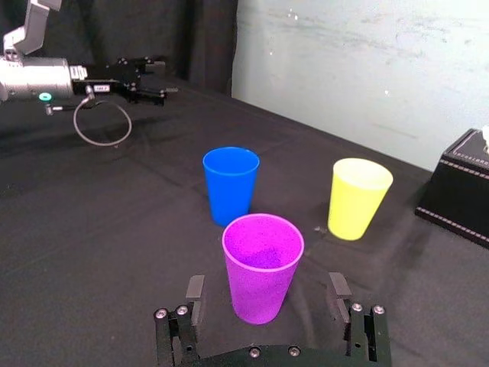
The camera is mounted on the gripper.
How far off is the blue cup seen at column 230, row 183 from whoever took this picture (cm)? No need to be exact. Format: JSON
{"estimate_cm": 32}
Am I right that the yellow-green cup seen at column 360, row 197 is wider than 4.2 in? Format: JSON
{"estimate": false}
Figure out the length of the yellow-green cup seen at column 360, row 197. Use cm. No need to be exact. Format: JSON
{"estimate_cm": 10}
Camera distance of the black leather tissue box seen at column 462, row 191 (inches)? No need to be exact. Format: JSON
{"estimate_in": 14}
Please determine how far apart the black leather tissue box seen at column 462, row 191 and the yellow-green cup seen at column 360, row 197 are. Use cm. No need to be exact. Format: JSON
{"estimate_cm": 14}
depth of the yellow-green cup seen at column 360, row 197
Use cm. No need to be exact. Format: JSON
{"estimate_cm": 32}
